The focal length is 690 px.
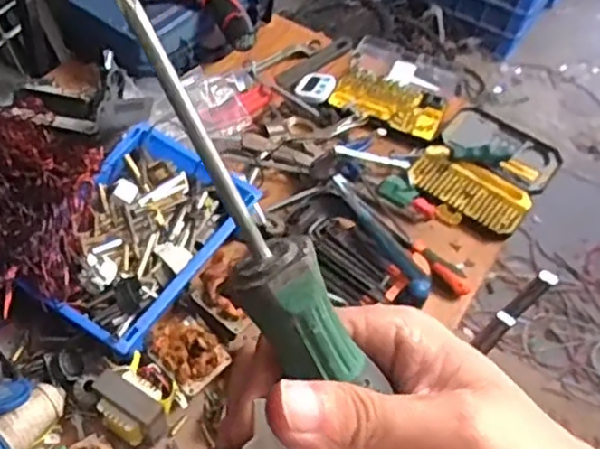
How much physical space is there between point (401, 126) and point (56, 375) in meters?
0.735

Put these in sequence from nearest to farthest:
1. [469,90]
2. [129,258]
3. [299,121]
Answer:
[129,258], [299,121], [469,90]

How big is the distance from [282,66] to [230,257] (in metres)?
0.462

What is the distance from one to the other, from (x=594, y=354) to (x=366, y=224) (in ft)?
3.912

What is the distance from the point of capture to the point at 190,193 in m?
0.959

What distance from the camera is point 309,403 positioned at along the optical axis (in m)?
0.185

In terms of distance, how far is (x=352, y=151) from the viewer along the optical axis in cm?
115.0

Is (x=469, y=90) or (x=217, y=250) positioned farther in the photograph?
(x=469, y=90)

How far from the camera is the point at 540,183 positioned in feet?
3.929

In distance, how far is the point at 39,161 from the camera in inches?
32.47

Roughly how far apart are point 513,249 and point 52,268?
1623 mm

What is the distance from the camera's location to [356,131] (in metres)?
1.219

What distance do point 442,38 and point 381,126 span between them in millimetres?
1600

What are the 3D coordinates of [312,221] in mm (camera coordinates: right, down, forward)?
(15, -3, 1047)

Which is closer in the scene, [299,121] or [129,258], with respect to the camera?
[129,258]

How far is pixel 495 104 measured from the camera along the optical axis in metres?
2.716

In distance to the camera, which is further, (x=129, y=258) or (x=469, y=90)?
(x=469, y=90)

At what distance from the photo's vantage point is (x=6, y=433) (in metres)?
0.733

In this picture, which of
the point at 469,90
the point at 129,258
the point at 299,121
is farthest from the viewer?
the point at 469,90

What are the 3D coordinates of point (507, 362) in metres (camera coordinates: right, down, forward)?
(0.519, 0.358, 1.858)

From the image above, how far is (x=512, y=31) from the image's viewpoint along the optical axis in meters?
2.742

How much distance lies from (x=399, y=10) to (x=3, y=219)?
7.328 ft

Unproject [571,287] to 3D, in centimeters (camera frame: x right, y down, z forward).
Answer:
(75.5, 18.4, 210.0)
